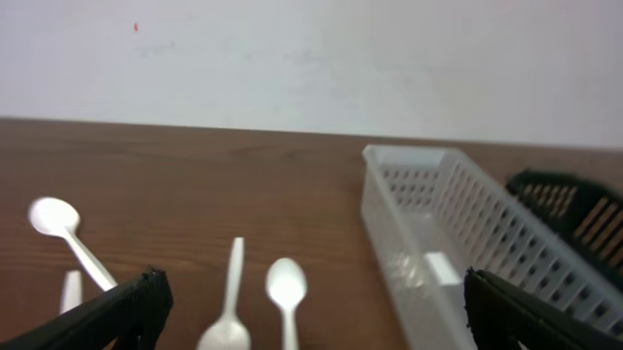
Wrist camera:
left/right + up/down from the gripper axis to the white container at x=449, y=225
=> 17.4 cm right and 16.3 cm down
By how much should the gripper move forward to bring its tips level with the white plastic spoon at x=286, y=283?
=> 15.7 cm
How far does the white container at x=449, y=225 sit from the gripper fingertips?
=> 35.7 cm
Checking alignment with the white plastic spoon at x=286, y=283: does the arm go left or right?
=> left
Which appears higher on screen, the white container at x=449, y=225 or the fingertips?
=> the white container at x=449, y=225
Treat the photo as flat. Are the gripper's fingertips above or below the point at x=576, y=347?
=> above
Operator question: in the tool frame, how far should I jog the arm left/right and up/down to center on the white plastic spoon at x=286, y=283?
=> 2.6 cm left and 15.5 cm down
